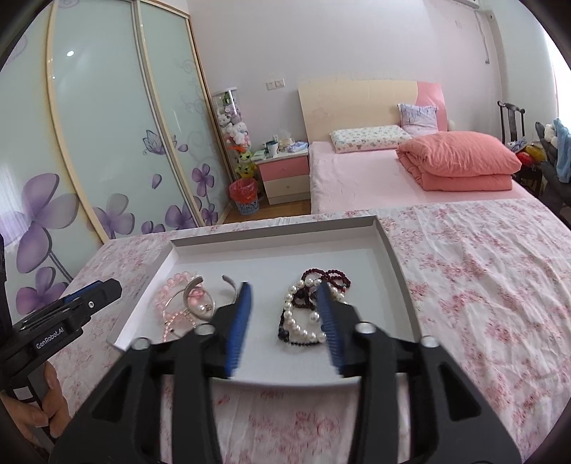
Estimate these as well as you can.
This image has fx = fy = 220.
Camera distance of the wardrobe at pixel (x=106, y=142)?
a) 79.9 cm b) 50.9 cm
a
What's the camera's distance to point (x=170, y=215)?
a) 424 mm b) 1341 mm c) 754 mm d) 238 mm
b
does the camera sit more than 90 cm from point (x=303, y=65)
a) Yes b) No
a
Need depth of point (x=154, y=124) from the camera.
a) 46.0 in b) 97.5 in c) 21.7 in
a
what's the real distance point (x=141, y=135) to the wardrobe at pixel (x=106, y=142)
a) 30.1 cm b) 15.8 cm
a
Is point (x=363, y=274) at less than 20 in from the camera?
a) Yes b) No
a
